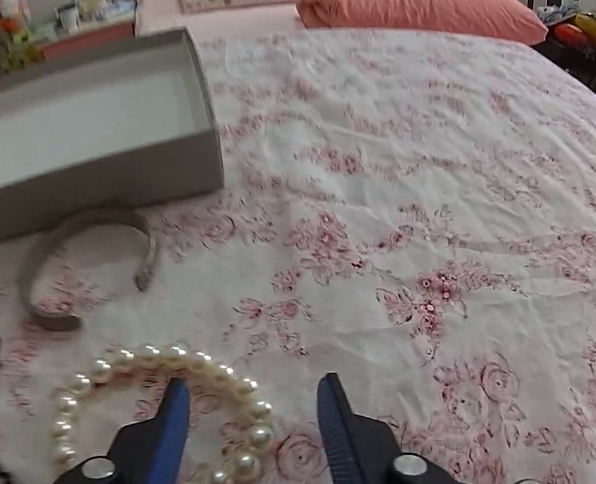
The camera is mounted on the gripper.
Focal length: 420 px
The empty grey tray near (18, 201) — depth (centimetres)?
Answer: Around 17.0 cm
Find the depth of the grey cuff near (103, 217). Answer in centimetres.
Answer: Around 19.1 cm
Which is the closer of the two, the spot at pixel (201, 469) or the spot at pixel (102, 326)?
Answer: The spot at pixel (201, 469)
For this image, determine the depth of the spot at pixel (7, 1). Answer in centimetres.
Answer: Around 139.9 cm
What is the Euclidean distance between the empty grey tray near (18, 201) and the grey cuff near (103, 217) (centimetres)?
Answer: Around 4.5 cm
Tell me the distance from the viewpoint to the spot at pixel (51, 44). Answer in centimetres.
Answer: Around 152.7 cm
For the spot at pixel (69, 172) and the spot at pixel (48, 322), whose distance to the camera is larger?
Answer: The spot at pixel (69, 172)
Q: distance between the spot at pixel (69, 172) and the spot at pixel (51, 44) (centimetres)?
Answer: Around 191.1 cm
